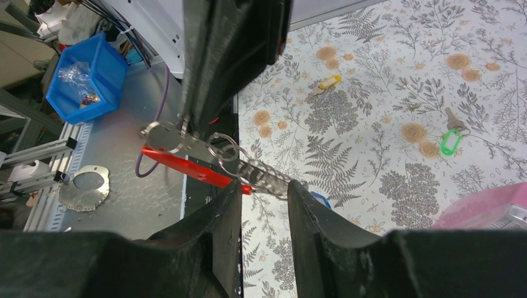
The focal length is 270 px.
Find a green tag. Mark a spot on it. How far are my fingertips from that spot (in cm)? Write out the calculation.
Where the fingertips would meet: pixel (264, 185), depth ≈ 14.9 cm
Green tag: pixel (452, 138), depth ≈ 44.7 cm
Forward = object depth - fingertip depth = 44.7 - 14.9 = 29.8 cm
Right of the fingertips ≈ 31.4 cm
Down from the fingertips ≈ -4.2 cm
Straight-line distance = √(forward² + right² + down²) = √(29.8² + 31.4² + (-4.2)²) = 43.5 cm
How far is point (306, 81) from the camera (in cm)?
61.1
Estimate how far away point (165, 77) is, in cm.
78.6
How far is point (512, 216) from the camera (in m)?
0.222
